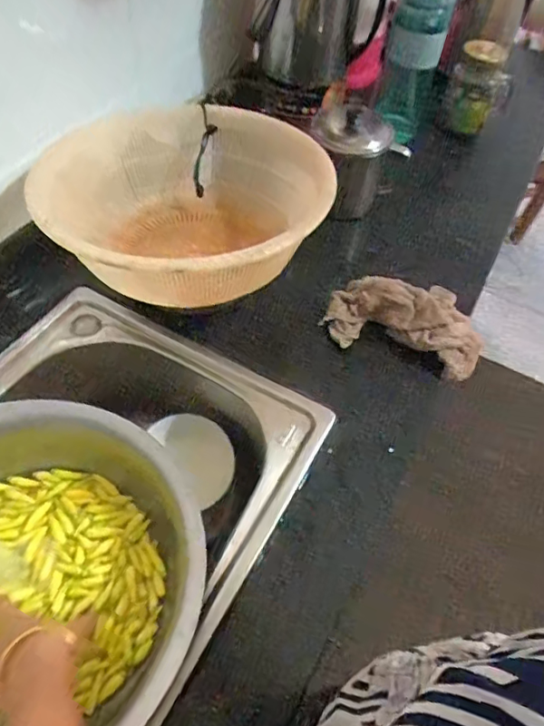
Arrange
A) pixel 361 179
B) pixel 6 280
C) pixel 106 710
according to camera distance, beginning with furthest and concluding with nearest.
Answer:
pixel 361 179
pixel 6 280
pixel 106 710

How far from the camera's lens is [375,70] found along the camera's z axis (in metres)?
0.864

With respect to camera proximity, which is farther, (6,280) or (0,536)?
(6,280)

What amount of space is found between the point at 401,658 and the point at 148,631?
0.246m

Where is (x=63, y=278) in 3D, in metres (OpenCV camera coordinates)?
(-0.251, -0.102, 0.641)

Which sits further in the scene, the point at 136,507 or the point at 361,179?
the point at 361,179

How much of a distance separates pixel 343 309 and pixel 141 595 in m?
0.379

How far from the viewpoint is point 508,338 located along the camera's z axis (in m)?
1.572

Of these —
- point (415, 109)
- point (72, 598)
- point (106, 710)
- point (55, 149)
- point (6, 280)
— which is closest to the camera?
point (106, 710)

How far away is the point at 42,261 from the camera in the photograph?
629mm

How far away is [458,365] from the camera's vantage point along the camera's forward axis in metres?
0.620

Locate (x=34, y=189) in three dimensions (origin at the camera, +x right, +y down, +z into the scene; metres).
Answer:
(-0.229, -0.167, 0.512)

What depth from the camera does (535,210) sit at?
159.2cm

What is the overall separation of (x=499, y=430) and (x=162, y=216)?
1.040 metres

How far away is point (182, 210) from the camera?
659mm

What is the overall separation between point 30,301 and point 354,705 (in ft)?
1.779

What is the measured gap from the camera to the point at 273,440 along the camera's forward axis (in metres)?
0.571

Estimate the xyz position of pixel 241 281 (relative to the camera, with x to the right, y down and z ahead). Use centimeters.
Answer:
(-2.9, -7.7, 50.2)

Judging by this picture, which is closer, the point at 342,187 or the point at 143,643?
the point at 143,643

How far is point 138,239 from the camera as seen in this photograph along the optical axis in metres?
0.623

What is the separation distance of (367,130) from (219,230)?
0.759 ft

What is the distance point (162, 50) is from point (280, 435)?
774mm

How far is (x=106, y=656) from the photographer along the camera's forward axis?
0.486 meters
